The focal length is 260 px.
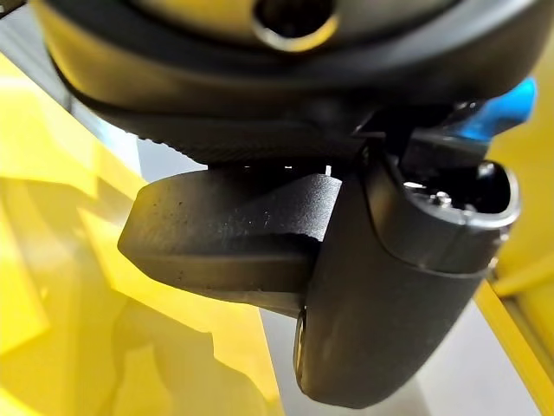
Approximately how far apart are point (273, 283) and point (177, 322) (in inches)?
5.96

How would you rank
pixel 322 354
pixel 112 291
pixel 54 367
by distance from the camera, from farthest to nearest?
1. pixel 112 291
2. pixel 54 367
3. pixel 322 354

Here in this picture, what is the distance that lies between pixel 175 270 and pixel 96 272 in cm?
9.1

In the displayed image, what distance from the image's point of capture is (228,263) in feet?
0.265

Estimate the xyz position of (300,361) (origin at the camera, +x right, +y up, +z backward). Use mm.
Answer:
(4, -46, -86)

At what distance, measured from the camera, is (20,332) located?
0.328 feet

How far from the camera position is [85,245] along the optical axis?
0.488ft

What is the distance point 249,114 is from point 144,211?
74 mm

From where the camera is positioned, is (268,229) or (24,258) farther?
(24,258)

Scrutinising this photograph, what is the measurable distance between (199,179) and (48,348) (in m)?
0.097

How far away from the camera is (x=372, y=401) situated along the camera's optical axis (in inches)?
3.20

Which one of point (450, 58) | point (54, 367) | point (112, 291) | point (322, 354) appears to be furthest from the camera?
point (112, 291)

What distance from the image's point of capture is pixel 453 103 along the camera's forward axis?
4.9cm

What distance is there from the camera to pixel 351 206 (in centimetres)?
6.2

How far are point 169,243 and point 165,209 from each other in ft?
0.050

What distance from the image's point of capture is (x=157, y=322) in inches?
7.01

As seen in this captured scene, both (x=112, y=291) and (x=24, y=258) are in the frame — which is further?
(x=112, y=291)

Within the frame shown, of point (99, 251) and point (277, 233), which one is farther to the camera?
point (99, 251)

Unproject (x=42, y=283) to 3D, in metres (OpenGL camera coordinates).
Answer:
(-0.110, -0.028, -0.117)

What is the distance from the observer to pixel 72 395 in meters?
0.109

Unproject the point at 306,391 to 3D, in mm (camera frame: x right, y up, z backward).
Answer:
(6, -57, -88)

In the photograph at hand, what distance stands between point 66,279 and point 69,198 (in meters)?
0.050

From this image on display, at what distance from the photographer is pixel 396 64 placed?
43 mm
